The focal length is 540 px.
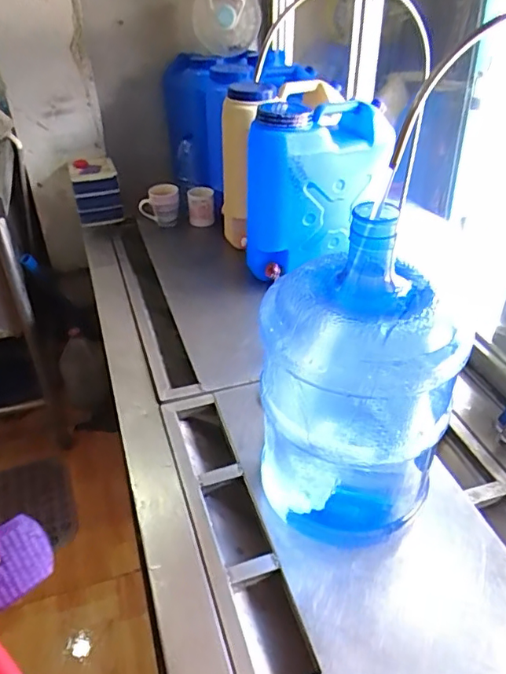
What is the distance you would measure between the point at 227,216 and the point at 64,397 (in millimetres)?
834

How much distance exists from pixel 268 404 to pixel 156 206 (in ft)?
3.226

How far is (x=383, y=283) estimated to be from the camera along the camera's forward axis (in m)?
0.608

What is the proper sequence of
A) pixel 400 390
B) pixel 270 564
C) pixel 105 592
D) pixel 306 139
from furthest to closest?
1. pixel 105 592
2. pixel 306 139
3. pixel 270 564
4. pixel 400 390

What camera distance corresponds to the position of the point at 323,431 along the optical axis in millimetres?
664

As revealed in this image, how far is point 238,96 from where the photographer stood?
1.286 m

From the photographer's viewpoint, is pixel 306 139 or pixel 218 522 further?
pixel 306 139

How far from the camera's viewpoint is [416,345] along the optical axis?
1.918 feet

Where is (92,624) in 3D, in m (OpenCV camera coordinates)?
(-0.394, 0.704, 1.316)

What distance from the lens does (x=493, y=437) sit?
0.968 m

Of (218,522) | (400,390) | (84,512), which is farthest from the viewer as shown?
(84,512)

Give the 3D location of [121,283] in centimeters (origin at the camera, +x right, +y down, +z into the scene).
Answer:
(-34.1, -13.7, 139.1)

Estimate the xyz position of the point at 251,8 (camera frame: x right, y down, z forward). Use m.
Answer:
(-0.003, -0.915, 1.495)

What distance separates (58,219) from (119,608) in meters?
1.130

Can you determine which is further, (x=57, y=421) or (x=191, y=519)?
(x=57, y=421)

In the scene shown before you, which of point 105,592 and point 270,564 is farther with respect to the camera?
point 105,592

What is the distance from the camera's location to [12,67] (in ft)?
4.688

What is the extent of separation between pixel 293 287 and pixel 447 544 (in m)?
0.465

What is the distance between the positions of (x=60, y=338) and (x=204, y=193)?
2.299 feet

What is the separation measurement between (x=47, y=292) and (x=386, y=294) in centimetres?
142.1

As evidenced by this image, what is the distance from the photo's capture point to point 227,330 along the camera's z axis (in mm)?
1230

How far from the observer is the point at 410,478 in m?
0.800

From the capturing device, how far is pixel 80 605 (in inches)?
53.16
